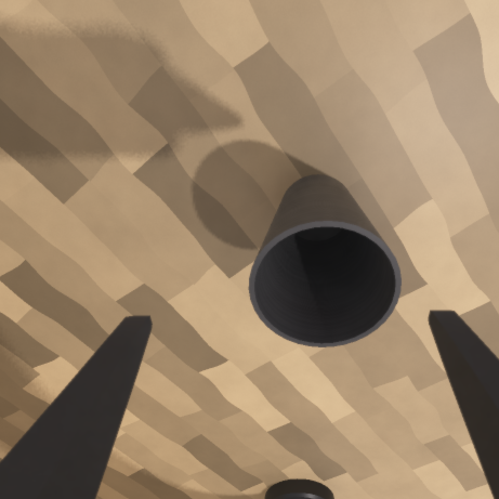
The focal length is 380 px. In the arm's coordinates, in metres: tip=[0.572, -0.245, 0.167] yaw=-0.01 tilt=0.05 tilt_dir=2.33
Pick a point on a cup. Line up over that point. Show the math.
Cup: pixel (323, 268)
Spot straight below the gripper: (296, 156)
Gap right in the picture ≈ 0.019 m
Gap up in the picture ≈ -0.070 m
Picture right, in the arm's axes = (cos(yaw), sin(yaw)) = (cos(-0.01), sin(-0.01)) = (1.000, -0.010)
Picture up, in the arm's axes = (-sin(yaw), cos(yaw)) = (0.010, 1.000)
Move = gap right * picture right + gap up * picture up = 0.019 * (1.000, -0.010) + (-0.070) * (0.010, 1.000) = (0.018, -0.070) m
Target = tip + move = (0.572, -0.245) + (0.018, -0.070) = (0.590, -0.315) m
Distance to move = sqrt(0.018^2 + (-0.070)^2) = 0.072 m
Lined up already (within 0.02 m)? 0.072 >= 0.02, so no
